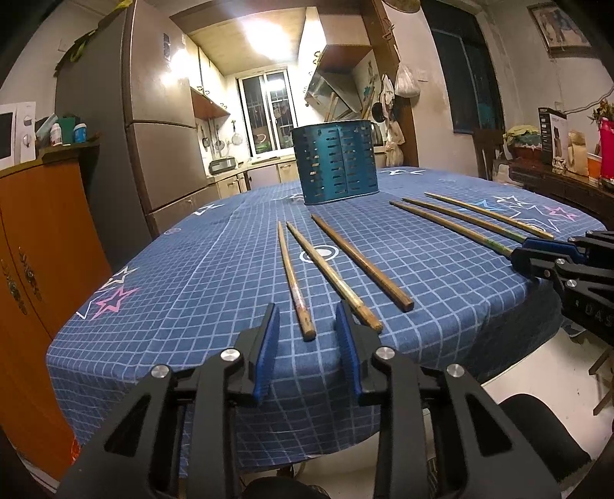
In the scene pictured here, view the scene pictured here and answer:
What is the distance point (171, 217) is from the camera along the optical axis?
80.5cm

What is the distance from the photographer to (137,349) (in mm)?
125

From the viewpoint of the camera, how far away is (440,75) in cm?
111.3

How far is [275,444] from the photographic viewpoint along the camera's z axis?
0.118 meters

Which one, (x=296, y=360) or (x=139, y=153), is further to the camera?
(x=139, y=153)

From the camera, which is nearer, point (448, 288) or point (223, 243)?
point (448, 288)

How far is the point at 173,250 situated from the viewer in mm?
326

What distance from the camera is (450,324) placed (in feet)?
0.348

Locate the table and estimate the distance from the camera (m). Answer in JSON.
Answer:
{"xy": [161, 307], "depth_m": 0.175}

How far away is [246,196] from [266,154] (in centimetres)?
295.2

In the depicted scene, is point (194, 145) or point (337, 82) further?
point (337, 82)

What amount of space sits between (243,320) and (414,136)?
157.5 cm

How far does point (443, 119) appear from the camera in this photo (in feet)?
4.100

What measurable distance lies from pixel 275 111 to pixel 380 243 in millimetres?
3660

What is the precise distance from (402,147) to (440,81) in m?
0.640

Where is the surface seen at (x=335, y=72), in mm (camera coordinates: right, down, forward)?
(264, -1784, 1797)

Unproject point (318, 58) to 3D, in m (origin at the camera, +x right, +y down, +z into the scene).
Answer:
(0.086, -1.684, 1.509)

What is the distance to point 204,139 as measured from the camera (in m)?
2.734
